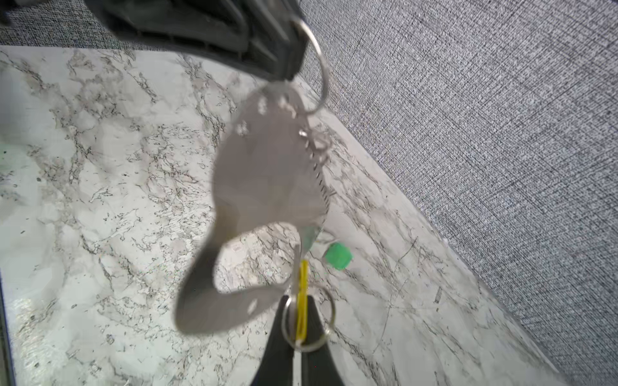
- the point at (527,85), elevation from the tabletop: 30.7 centimetres
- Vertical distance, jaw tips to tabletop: 25.5 centimetres
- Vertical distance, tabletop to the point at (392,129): 7.7 centimetres
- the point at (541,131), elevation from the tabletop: 26.9 centimetres
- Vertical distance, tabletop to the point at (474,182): 12.6 centimetres
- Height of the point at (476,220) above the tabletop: 7.0 centimetres
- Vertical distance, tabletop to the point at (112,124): 0.0 centimetres
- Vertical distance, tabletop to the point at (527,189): 18.5 centimetres
